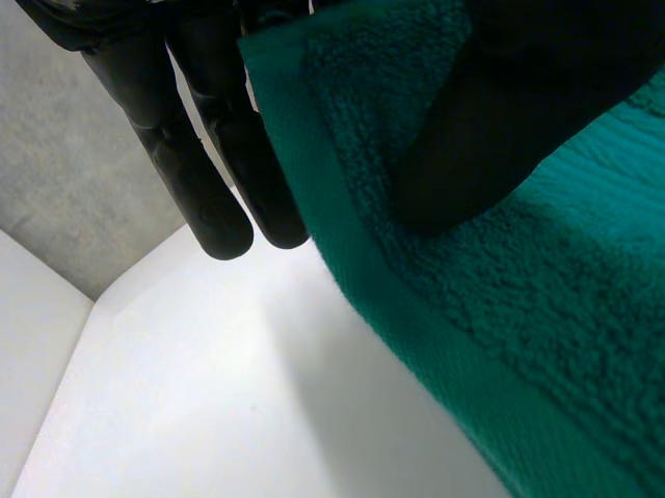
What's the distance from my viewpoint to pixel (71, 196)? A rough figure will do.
21 in
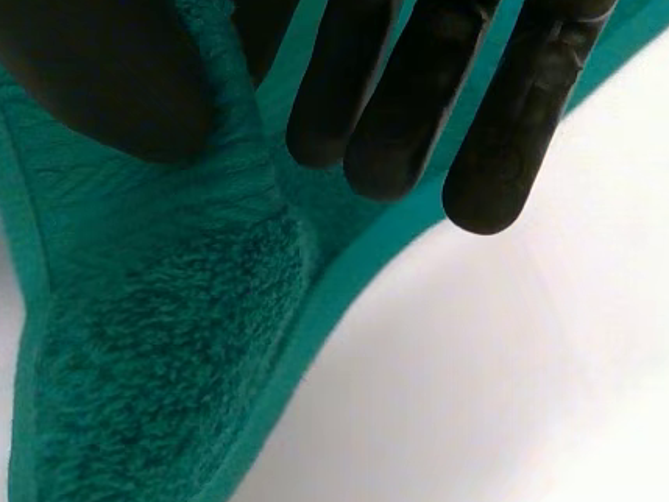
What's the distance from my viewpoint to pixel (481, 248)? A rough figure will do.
10 in
